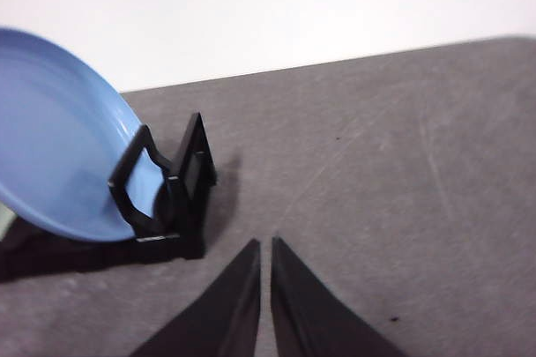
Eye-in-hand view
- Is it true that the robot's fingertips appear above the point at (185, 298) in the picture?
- yes
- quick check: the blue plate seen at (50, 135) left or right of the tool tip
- left
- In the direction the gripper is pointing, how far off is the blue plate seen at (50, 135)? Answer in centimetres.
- about 21.6 cm
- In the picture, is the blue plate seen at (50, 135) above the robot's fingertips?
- yes
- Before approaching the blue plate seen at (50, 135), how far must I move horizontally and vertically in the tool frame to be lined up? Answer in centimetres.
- left by 18.0 cm, down by 3.3 cm
